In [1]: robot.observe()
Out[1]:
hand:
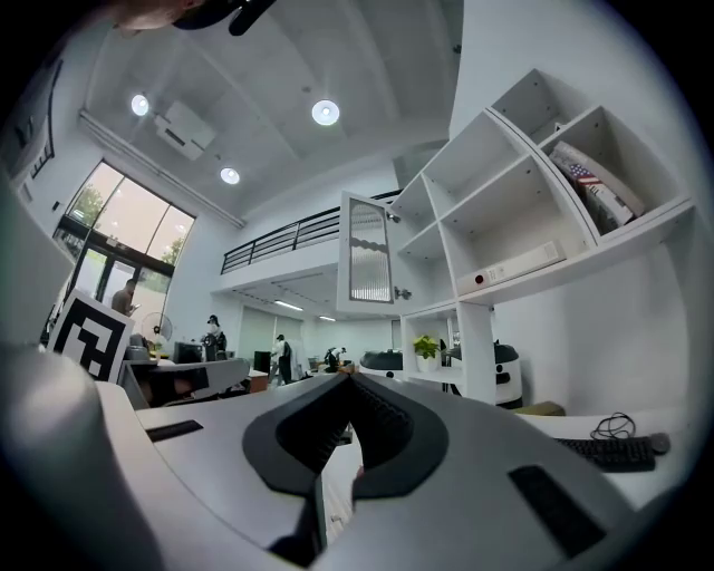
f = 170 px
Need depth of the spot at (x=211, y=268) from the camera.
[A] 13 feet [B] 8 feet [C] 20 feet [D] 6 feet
[A]
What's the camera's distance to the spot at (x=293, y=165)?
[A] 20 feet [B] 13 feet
[B]
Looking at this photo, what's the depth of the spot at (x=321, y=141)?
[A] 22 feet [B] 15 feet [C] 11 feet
[C]
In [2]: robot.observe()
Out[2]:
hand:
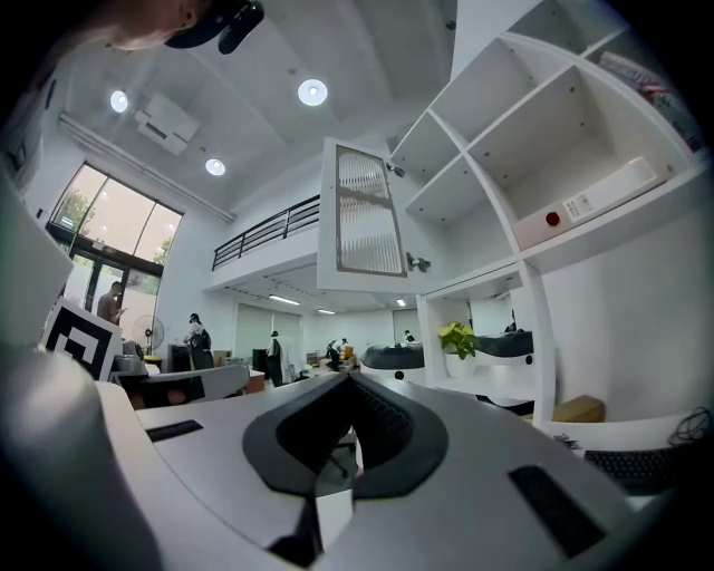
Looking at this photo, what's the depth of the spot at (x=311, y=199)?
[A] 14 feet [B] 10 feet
[B]
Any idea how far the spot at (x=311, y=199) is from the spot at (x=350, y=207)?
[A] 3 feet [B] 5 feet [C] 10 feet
[C]
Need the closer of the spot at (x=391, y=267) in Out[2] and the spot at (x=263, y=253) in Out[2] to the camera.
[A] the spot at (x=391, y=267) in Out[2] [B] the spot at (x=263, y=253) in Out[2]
[A]
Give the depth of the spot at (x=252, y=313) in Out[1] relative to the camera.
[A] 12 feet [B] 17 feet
[B]
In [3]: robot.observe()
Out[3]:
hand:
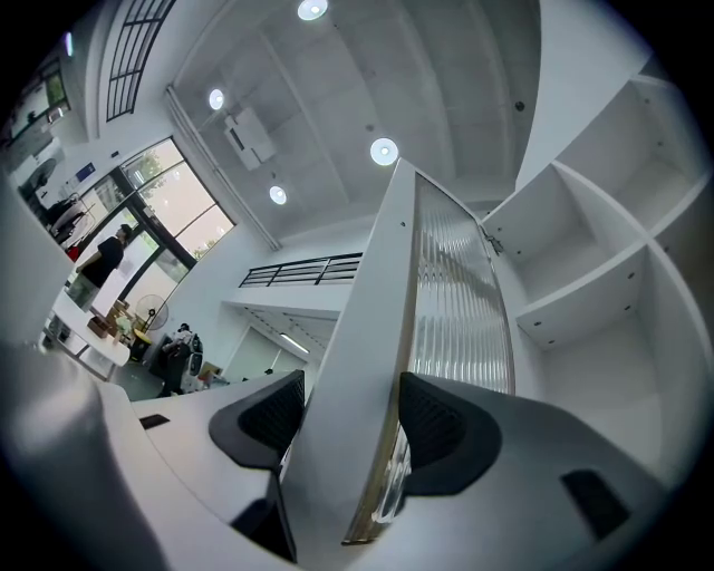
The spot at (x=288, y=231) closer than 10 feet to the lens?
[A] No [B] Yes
[A]
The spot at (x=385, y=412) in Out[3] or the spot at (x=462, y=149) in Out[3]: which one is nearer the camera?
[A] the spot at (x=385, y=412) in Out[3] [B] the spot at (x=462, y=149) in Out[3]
[A]
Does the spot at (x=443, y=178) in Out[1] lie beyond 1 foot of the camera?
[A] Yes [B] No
[A]
